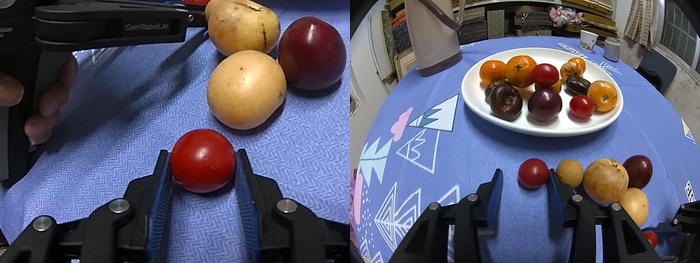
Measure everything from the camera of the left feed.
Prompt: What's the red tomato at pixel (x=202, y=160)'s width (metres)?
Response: Around 0.030 m

